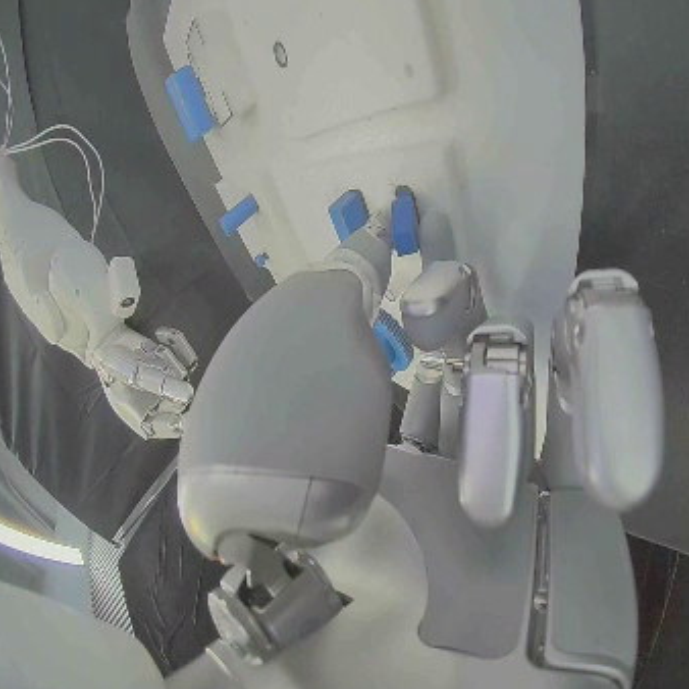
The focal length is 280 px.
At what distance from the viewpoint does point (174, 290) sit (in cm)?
105.3

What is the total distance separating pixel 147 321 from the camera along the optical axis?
1.00 m

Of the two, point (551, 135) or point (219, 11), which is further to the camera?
point (219, 11)

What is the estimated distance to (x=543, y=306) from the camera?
11.0 centimetres

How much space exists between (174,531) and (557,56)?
1.34 metres

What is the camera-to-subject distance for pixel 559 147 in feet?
0.22

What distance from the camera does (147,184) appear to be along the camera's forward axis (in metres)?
0.89

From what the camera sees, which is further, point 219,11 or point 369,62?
point 219,11

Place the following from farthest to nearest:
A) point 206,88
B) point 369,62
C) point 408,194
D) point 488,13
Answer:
point 206,88 → point 408,194 → point 369,62 → point 488,13

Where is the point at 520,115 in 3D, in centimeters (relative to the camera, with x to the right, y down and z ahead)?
(6.1, -6.4, 6.9)

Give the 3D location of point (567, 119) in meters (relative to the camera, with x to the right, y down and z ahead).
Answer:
(0.073, -0.058, 0.058)

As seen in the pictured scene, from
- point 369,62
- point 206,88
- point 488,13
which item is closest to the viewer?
point 488,13

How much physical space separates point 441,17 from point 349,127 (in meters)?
0.07

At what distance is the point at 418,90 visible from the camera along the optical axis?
85 millimetres

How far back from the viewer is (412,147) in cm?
10.7

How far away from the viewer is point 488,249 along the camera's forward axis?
0.378 feet

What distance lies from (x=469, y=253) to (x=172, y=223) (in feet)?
3.89

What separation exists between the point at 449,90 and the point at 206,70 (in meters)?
0.20

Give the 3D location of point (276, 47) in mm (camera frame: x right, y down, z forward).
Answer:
(-46, -135, 122)

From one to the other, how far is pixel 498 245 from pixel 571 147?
5.1cm

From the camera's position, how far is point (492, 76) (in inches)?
2.67

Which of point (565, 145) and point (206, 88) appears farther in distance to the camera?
point (206, 88)

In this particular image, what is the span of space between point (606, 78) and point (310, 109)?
144 millimetres
